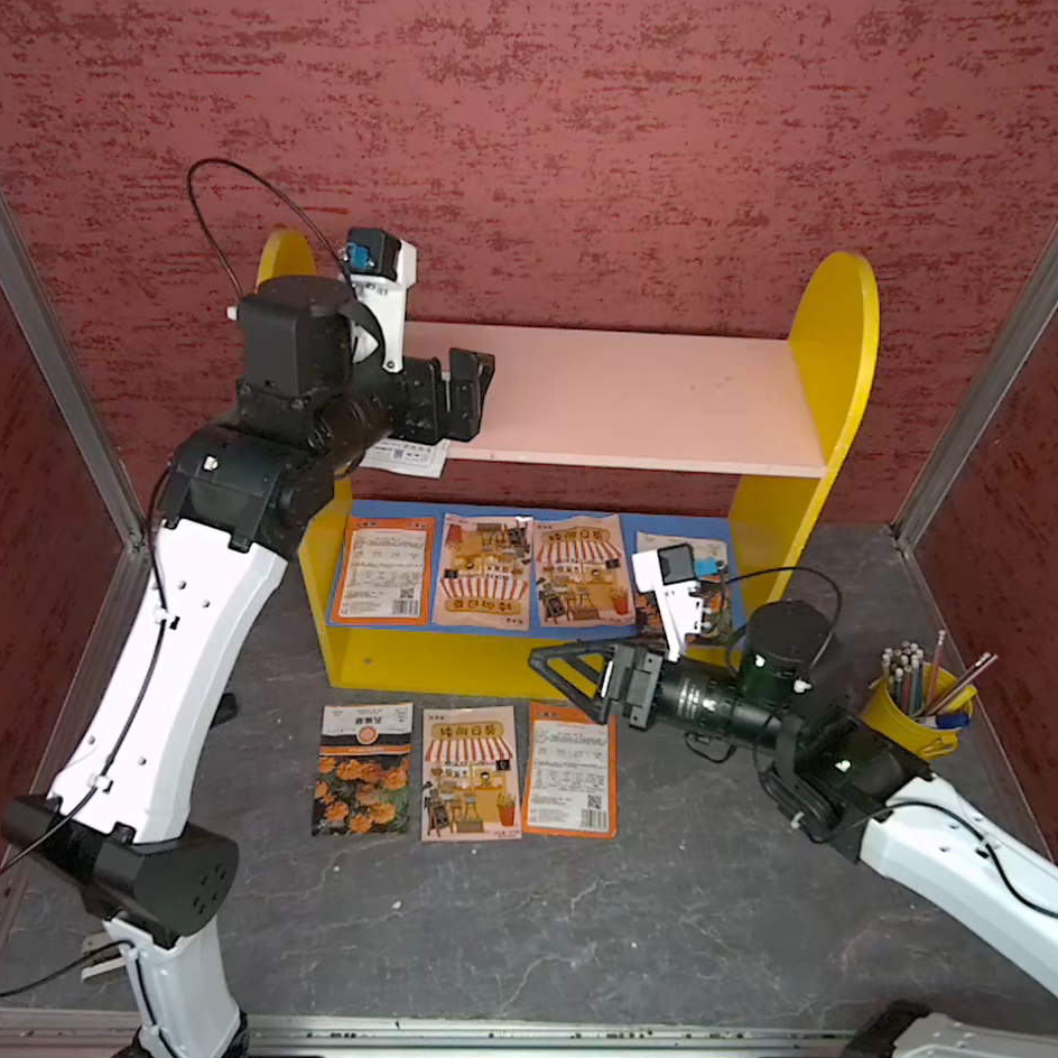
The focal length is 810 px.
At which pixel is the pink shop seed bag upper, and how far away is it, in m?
(469, 753), 0.984 m
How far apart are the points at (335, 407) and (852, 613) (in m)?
0.870
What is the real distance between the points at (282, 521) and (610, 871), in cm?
60.2
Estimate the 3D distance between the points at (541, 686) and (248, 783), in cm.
48.8
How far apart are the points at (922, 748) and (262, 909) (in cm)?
74.9
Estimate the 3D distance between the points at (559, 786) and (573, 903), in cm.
13.8
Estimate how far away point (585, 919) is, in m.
0.867
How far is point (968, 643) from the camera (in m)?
1.140
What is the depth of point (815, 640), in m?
0.547
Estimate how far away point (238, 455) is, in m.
0.476
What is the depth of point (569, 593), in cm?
96.2
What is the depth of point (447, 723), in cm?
101.3
